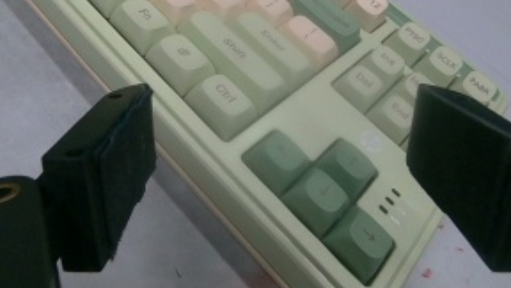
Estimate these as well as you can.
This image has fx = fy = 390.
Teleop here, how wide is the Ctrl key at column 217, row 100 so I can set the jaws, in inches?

0.9 inches or so.

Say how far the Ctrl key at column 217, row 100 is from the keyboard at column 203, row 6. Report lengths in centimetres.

roughly 5.4 centimetres

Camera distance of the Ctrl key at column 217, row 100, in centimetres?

About 13.8 centimetres.

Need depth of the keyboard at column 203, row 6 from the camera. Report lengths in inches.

About 6.7 inches.

